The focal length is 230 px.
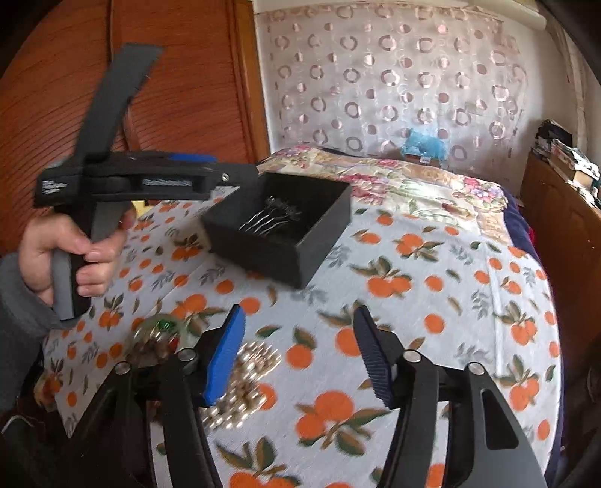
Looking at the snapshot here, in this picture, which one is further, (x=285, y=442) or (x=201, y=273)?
(x=201, y=273)

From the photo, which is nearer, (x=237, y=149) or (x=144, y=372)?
(x=144, y=372)

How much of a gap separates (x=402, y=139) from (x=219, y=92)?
1.50 m

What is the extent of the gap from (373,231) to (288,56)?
2.20 metres

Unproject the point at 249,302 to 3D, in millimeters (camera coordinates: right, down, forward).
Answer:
(-48, 47, 215)

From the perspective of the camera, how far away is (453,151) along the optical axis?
1465 millimetres

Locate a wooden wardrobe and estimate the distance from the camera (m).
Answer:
(188,94), 0.799 m

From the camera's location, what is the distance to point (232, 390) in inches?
5.42

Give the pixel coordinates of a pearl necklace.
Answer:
(244,383)

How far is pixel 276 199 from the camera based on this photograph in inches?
12.75

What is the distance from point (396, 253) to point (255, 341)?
0.17 meters

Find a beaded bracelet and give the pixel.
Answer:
(158,338)

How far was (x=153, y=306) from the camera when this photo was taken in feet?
0.72

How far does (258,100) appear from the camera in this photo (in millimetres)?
1879

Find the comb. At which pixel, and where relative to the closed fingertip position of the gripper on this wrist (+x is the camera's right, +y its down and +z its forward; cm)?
[271, 218], offset (-3.9, -8.3, 17.6)

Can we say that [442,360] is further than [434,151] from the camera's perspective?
No

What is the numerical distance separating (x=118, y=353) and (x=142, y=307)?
0.212 ft

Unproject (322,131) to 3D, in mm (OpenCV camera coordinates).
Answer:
(222, -1143, 1961)

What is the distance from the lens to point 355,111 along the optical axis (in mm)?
1691

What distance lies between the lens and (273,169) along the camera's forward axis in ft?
3.89

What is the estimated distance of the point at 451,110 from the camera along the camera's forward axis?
4.211 ft
